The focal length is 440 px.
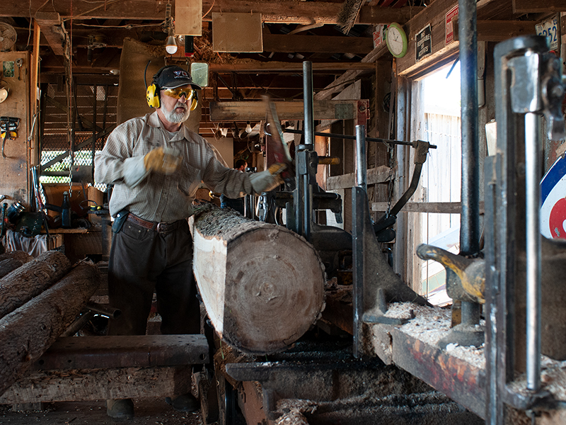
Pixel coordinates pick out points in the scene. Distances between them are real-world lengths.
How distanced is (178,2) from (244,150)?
27.9ft

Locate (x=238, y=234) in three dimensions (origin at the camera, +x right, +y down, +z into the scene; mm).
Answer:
(-155, 78, 1545)

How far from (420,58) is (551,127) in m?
3.85

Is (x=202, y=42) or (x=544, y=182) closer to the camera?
(x=544, y=182)

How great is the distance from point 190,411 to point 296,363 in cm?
144

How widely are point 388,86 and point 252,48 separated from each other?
73.1 inches

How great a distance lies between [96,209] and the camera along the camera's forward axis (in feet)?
15.2

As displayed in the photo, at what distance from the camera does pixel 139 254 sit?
2.72 m

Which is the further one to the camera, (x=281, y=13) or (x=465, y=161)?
(x=281, y=13)

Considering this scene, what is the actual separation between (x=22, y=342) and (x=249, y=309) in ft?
3.01

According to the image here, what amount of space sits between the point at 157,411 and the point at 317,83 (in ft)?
20.1

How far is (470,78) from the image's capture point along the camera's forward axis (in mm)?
1324

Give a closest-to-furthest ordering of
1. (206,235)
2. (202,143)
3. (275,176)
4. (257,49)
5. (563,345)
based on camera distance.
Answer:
(563,345) → (206,235) → (275,176) → (202,143) → (257,49)

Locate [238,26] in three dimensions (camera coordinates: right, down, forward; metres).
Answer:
(-0.46, -1.91, 4.55)

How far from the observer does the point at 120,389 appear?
201 cm

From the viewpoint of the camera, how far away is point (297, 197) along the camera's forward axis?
188 centimetres

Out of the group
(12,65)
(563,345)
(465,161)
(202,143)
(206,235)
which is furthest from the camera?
(12,65)

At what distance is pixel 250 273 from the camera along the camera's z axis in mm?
1560

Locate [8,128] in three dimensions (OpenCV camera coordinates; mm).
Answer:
(-3307, -1009, 5316)

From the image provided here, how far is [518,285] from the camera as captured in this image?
91 centimetres

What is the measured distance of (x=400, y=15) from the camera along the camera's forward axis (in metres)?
4.60

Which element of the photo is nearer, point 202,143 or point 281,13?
point 202,143

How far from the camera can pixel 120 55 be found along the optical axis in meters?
6.19
